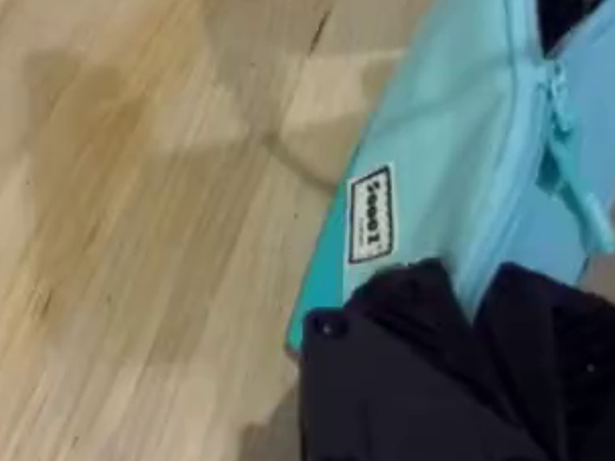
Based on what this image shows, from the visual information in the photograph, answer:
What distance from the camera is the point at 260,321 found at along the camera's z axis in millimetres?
265

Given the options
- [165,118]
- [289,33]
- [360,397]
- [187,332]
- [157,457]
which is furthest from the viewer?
[289,33]

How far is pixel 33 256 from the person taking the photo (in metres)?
0.266

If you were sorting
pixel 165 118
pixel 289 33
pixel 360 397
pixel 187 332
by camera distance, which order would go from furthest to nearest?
pixel 289 33 > pixel 165 118 > pixel 187 332 > pixel 360 397

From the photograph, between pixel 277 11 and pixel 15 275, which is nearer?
pixel 15 275

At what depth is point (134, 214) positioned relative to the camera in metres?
0.281

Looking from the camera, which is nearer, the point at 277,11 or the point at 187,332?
the point at 187,332

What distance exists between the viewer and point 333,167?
304mm

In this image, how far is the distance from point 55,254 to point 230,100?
0.100m

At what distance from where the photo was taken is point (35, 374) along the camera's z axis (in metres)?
0.244

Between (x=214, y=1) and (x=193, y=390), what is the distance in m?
0.188

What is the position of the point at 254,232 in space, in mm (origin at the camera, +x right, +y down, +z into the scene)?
(-20, 1, 284)

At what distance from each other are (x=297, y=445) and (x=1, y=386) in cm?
9.9

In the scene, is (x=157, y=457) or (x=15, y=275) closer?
(x=157, y=457)

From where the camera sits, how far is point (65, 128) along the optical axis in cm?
29.6

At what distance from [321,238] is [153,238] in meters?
0.064

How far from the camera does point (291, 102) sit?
0.320 m

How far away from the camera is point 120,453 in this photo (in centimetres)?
23.5

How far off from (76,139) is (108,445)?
0.124 meters

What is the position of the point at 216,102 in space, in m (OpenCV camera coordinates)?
(-0.039, -0.055, 0.314)

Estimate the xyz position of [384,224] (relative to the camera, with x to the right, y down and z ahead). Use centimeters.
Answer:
(2.4, -0.2, 23.4)

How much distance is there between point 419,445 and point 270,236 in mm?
178

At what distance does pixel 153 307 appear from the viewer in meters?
0.262
